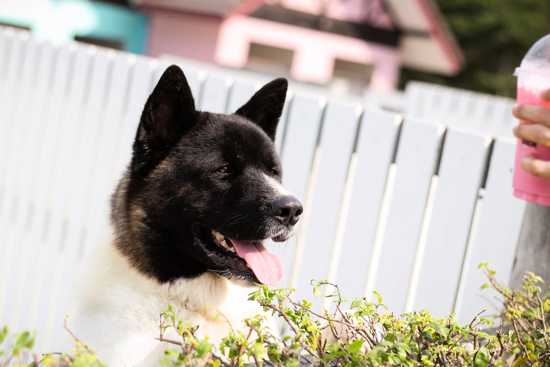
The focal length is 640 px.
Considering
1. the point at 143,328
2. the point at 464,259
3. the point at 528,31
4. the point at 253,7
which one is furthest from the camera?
the point at 528,31

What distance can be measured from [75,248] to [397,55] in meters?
15.7

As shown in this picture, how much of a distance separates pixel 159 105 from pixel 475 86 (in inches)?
1196

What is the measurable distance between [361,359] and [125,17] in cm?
1526

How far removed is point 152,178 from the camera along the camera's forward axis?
8.34 feet

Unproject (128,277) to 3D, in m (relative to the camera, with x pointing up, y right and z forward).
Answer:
(-0.36, -0.56, 2.39)

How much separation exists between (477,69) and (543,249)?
101 feet

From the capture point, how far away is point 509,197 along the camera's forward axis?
8.87 feet

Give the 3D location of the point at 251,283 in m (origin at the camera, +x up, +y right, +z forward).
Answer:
(-0.37, -0.09, 2.36)

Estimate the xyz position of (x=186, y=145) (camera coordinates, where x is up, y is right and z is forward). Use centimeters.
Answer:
(15, -35, 253)

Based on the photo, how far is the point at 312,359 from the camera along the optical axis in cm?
175

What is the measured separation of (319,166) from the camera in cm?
301

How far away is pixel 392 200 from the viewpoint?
9.41 feet

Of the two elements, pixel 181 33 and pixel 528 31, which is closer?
pixel 181 33

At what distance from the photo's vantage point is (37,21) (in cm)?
1412

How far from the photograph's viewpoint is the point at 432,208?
9.25ft

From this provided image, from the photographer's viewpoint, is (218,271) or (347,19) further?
(347,19)

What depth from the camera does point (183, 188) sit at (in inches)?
97.2

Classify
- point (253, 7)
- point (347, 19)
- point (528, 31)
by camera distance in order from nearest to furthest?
point (253, 7), point (347, 19), point (528, 31)

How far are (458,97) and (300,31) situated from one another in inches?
326

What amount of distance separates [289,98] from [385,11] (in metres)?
15.8

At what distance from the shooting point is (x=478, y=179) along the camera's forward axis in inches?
107

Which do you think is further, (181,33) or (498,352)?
(181,33)
